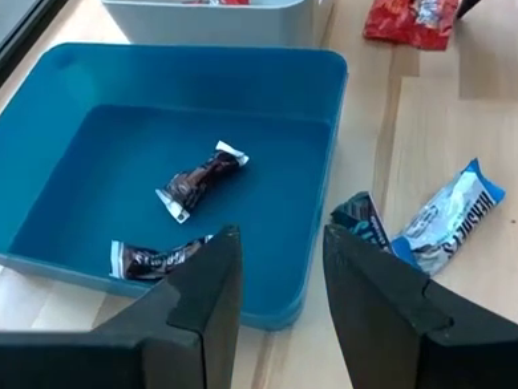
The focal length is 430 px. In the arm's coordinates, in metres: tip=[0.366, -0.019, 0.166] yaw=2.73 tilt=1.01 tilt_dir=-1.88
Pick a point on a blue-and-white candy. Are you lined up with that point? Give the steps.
Blue-and-white candy: pixel (440, 217)
Where the gripper would land, going straight down: (312, 382)
Error right in the image ≈ 0.089 m
Error up in the image ≈ 0.088 m
Image right, in the arm's axes = (cos(yaw), sin(yaw)) = (cos(2.73), sin(2.73)) = (-0.916, 0.400)
Image up, in the arm's axes = (-sin(yaw), cos(yaw)) = (-0.400, -0.916)
Move = error right × image right + error up × image up = 0.089 × (-0.916, 0.400) + 0.088 × (-0.400, -0.916) = (-0.117, -0.045) m
Goal = tip + move = (0.366, -0.019) + (-0.117, -0.045) = (0.249, -0.064) m
Distance to move = √((-0.117)² + (-0.045)²) = 0.125 m
Lined up (within 0.02 m)? 0.125 ≥ 0.02, so no
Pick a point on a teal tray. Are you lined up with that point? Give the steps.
Teal tray: pixel (136, 177)
Where the gripper would land, going straight down: (312, 382)
Error right in the image ≈ -0.129 m
Error up in the image ≈ 0.158 m
Image right, in the arm's axes = (cos(yaw), sin(yaw)) = (cos(2.73), sin(2.73)) = (-0.916, 0.400)
Image up, in the arm's axes = (-sin(yaw), cos(yaw)) = (-0.400, -0.916)
Move = error right × image right + error up × image up = -0.129 × (-0.916, 0.400) + 0.158 × (-0.400, -0.916) = (0.055, -0.196) m
Goal = tip + move = (0.366, -0.019) + (0.055, -0.196) = (0.421, -0.215) m
Distance to move = √(0.055² + (-0.196)²) = 0.204 m
Lined up (within 0.02 m)? 0.204 ≥ 0.02, so no
